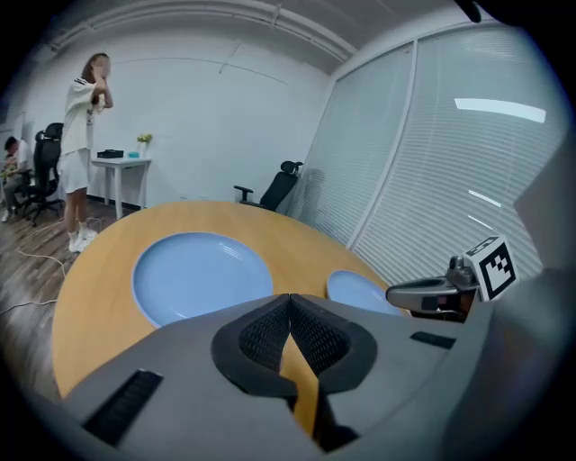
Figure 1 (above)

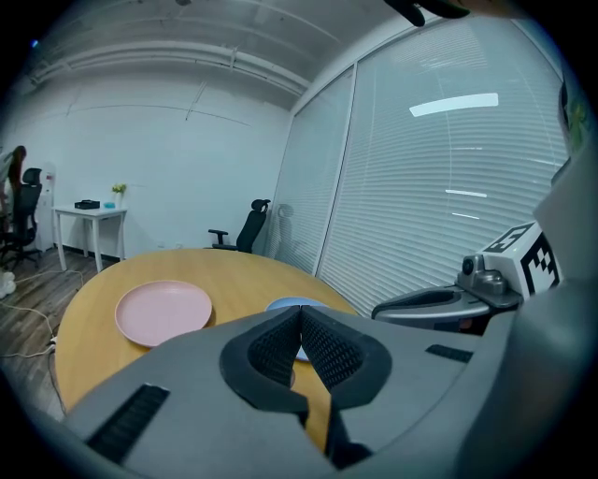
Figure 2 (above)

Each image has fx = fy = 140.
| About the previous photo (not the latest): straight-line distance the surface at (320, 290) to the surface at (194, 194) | 6.5 ft |
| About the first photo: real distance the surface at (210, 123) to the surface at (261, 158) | 2.6 ft |
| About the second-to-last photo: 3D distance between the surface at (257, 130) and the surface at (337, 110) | 3.2 ft |
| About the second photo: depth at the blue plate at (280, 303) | 1.5 ft |
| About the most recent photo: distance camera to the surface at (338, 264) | 2.5 ft |
